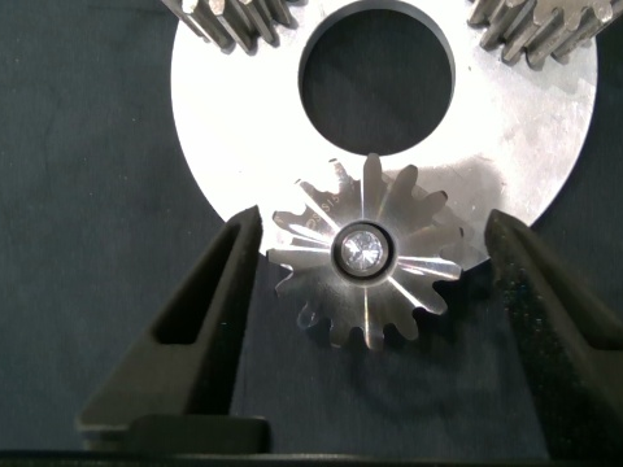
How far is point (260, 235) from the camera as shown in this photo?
117 millimetres

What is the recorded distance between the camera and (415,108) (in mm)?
140

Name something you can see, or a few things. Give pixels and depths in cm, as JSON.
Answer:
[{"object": "larger gear", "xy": [365, 253], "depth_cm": 10.4}, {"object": "round silver plate", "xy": [534, 143], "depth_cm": 12.8}]

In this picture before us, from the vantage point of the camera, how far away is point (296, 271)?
0.360ft

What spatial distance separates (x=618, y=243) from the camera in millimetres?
134

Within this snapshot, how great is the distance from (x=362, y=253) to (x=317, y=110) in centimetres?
6.3

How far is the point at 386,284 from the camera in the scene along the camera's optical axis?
10.4 centimetres

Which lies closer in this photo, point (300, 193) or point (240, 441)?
point (240, 441)

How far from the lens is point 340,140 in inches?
5.66

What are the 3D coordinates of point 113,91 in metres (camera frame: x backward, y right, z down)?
(-0.157, -0.072, -0.052)

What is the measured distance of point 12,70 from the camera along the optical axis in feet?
0.534

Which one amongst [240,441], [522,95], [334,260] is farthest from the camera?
[522,95]

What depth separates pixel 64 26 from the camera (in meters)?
0.159

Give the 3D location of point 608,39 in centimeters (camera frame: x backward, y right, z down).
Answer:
(-13.2, 9.8, -6.4)

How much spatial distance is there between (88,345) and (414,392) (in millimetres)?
122

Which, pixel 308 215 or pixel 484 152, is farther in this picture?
pixel 484 152

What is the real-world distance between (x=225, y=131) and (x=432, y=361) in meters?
0.106

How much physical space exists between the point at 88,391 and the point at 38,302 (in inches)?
1.52
